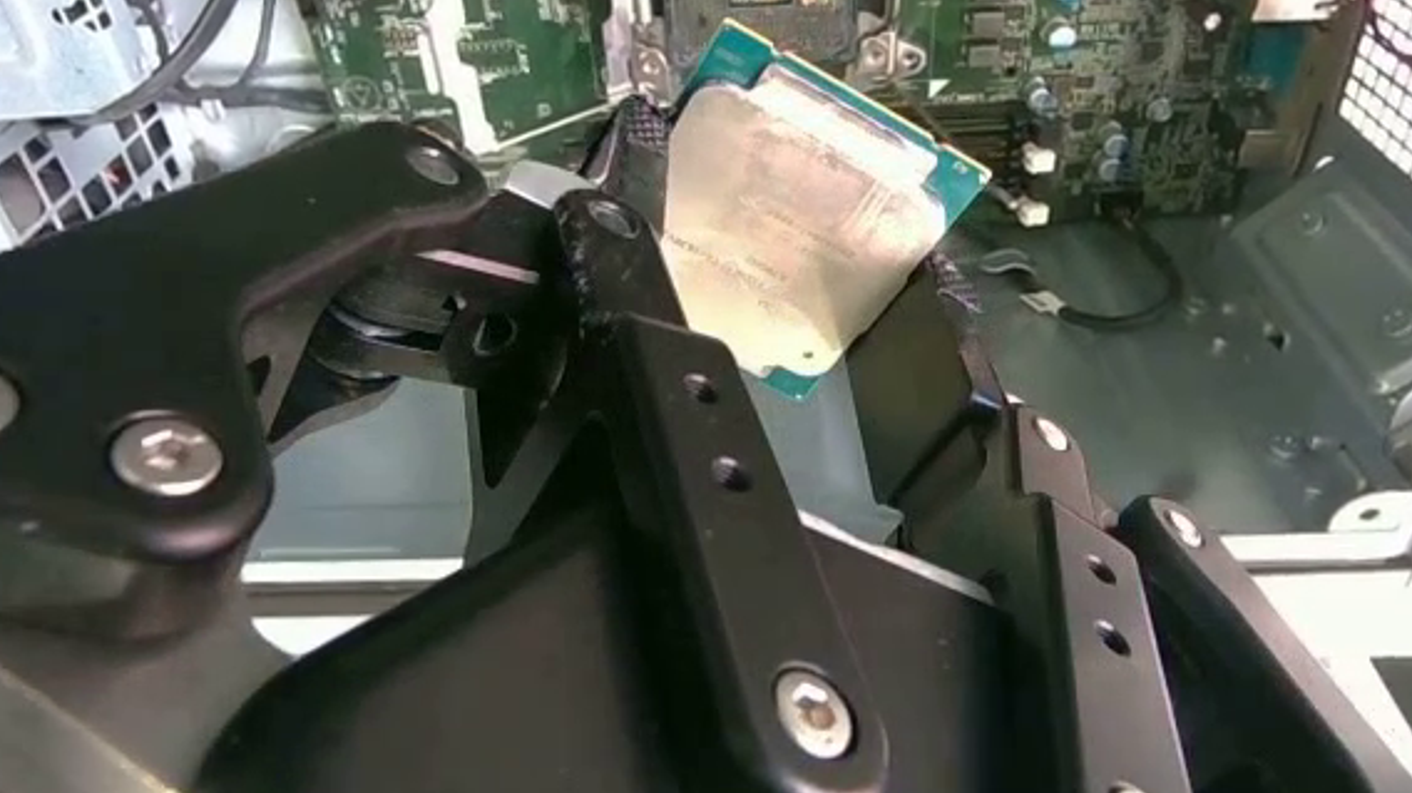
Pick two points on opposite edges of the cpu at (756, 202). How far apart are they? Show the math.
Real size ≈ 4.0 cm
Opposite edges: (667, 150), (898, 287)
Size in pixels = sqrt((898 - 667)^2 + (287 - 150)^2) = 269 px
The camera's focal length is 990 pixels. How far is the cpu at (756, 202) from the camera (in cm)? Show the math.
Distance = focal length * real size / size in pixels = 990 * 4.0 / 269 = 14.7 cm
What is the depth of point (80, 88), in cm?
23.4
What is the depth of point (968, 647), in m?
0.084
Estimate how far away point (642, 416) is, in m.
0.081
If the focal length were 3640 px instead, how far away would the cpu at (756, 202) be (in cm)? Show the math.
Distance = focal length * real size / size in pixels = 3640 * 4.0 / 269 = 54.1 cm
